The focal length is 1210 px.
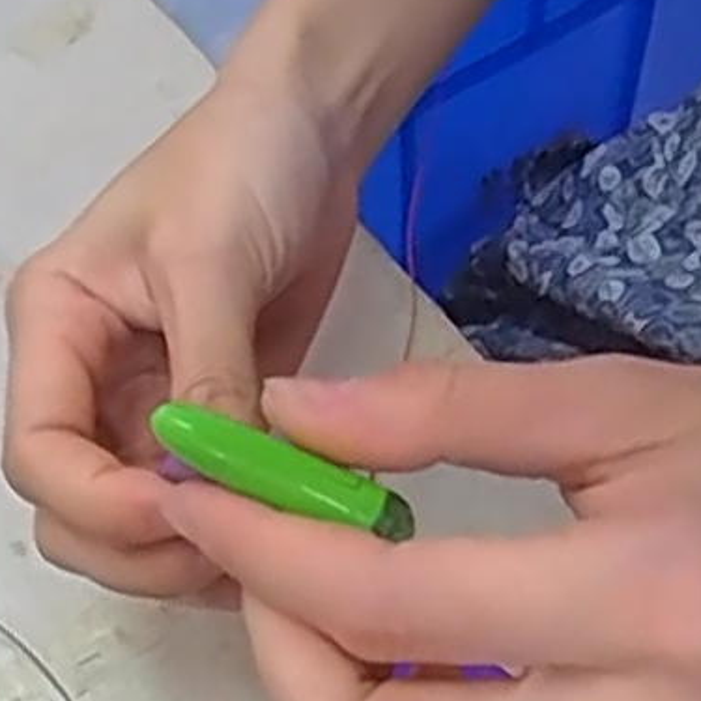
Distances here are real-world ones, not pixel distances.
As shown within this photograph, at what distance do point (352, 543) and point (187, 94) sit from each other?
0.901ft

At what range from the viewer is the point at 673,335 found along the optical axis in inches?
16.40

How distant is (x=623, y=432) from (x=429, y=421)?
0.101 ft

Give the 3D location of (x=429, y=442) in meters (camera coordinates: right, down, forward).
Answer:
(0.012, 0.015, 0.192)

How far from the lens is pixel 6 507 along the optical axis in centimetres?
32.8

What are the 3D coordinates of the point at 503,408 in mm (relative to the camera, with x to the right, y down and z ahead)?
(24, 10, 195)

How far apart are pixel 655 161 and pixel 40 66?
236 mm

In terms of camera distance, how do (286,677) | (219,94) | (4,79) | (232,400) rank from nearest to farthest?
1. (286,677)
2. (232,400)
3. (219,94)
4. (4,79)

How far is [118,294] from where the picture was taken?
0.263 meters

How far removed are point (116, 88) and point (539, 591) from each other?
300mm

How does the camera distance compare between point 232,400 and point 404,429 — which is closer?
point 404,429

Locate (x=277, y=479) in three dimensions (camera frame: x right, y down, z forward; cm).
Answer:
(-1.2, 2.0, 18.9)

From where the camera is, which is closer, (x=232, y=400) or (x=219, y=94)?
(x=232, y=400)

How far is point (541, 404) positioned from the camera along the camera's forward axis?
0.643 feet

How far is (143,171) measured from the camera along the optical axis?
27.1cm

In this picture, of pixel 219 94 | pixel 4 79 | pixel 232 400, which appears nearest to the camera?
pixel 232 400

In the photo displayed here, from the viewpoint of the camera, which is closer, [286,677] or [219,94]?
[286,677]

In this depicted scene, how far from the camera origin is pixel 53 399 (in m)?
0.245

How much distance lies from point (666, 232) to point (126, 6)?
21.7 cm

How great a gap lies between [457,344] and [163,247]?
12.7 centimetres

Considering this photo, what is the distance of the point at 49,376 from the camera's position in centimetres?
24.8

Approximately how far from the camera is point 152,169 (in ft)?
0.890

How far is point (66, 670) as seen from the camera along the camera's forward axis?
29.9 centimetres
